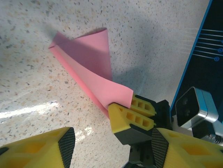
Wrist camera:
### If we only count the gripper's forward direction, how far is the sheet seen at (90, 56) from the fingertips?
1: 9 cm 2: 14 cm
1: 9 cm

### How much should the hand move in the plane normal to the approach direction to point right at the sheet seen at (90, 56)?
1: left 3 cm, then down 3 cm 2: right 3 cm, then down 3 cm 3: right 3 cm, then up 3 cm 4: left 3 cm, then up 3 cm
4: left 3 cm, then up 3 cm

